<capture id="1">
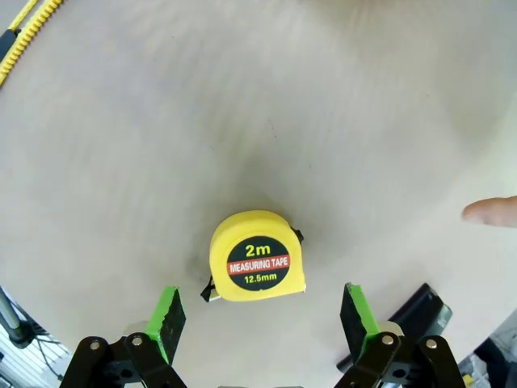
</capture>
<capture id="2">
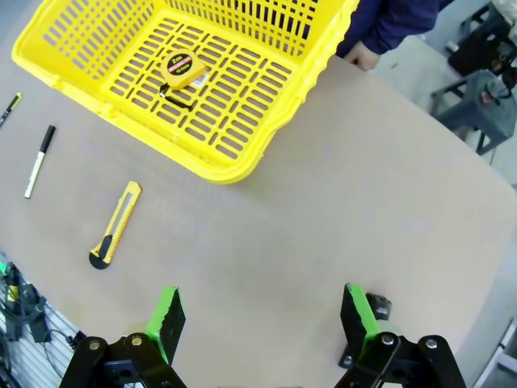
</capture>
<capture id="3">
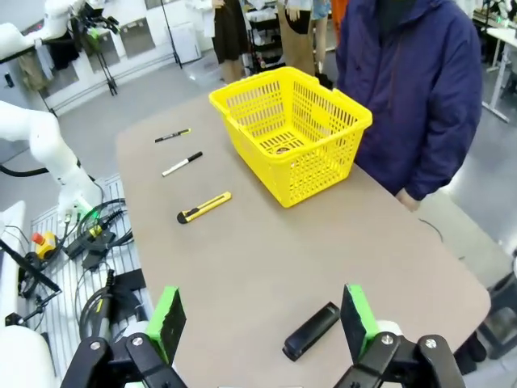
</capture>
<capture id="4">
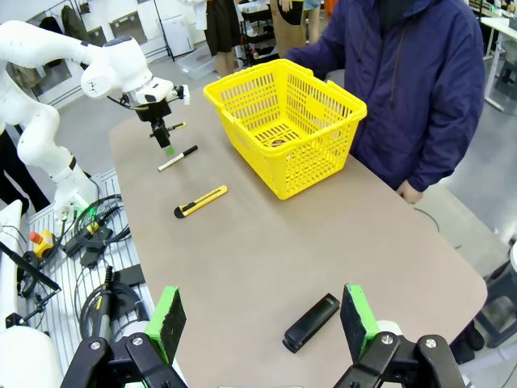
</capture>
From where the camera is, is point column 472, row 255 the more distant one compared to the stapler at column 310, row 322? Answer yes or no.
yes

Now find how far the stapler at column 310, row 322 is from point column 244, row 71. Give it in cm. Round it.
64 centimeters

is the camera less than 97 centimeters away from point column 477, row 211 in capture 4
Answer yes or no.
no

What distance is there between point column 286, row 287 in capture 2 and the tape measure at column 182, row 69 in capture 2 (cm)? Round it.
34 centimeters

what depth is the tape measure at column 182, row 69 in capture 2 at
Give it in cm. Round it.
39 centimeters

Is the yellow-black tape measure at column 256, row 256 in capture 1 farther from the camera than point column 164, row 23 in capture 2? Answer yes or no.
no

